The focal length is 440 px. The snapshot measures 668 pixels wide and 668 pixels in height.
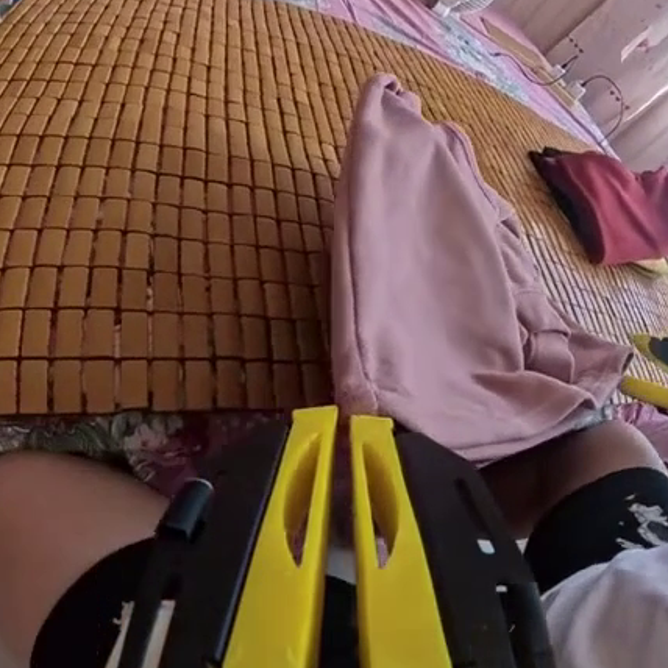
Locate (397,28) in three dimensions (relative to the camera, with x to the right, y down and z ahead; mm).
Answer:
(159, -837, 1049)

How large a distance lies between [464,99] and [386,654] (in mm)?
1140

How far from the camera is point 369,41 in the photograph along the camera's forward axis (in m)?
0.902

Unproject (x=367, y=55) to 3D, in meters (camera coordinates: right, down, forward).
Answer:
(0.065, -0.600, 0.852)

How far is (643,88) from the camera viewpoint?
1676 mm

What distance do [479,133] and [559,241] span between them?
0.296m

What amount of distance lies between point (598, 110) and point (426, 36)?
1275mm

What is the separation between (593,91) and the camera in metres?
1.827

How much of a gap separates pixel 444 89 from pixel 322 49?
1.043 feet

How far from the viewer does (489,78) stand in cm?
116.2

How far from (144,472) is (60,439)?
0.242 feet

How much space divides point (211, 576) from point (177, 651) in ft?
0.050

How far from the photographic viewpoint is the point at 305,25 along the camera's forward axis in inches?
31.88

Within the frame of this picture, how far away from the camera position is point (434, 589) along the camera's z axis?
6.8 cm

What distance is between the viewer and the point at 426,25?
1.187 meters

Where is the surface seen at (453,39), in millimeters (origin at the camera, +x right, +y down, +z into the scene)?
(364, -959, 1230)

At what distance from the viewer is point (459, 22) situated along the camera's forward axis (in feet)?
4.619

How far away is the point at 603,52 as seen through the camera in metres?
1.868
